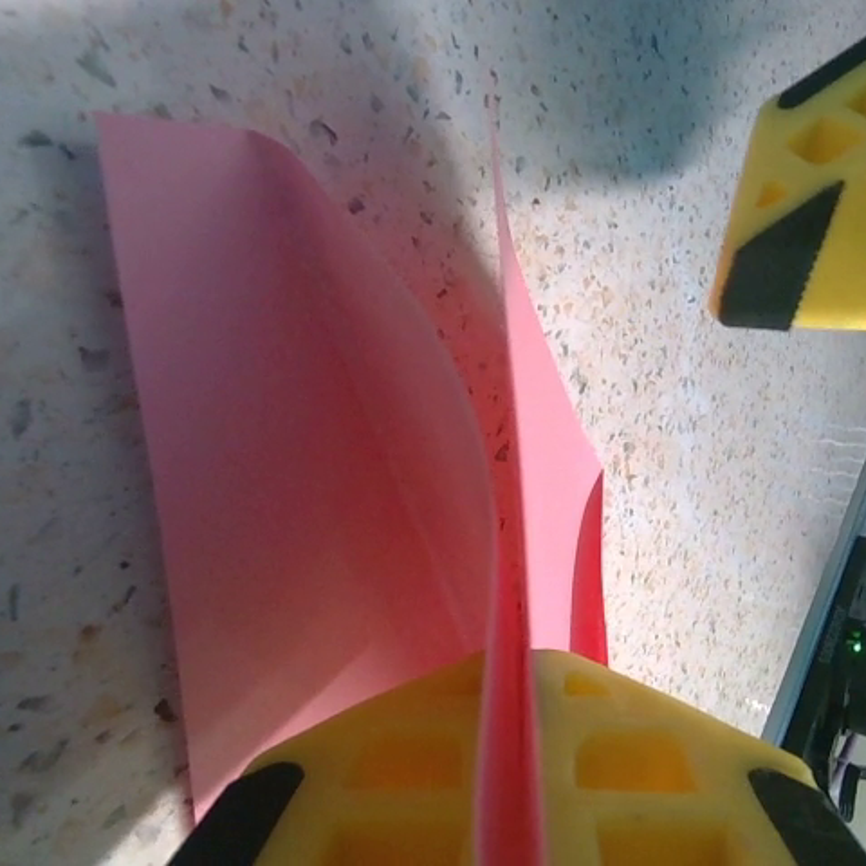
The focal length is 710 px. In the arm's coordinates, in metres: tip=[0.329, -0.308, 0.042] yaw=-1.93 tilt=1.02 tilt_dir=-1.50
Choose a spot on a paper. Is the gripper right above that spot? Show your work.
Paper: at (298, 469)
Where the gripper would land: (375, 640)
Error right in the image ≈ -0.013 m
Error up in the image ≈ 0.028 m
Image right, in the arm's axes = (cos(yaw), sin(yaw)) = (cos(-1.93), sin(-1.93)) = (-0.352, -0.936)
Image up, in the arm's axes = (-sin(yaw), cos(yaw)) = (0.936, -0.352)
Move = error right * image right + error up * image up = -0.013 * (-0.352, -0.936) + 0.028 * (0.936, -0.352) = (0.031, 0.002) m
Goal = tip + move = (0.329, -0.308) + (0.031, 0.002) = (0.360, -0.306) m
Distance to move = sqrt(0.031^2 + 0.002^2) = 0.031 m
Lined up (within 0.02 m)? 0.031 >= 0.02, so no
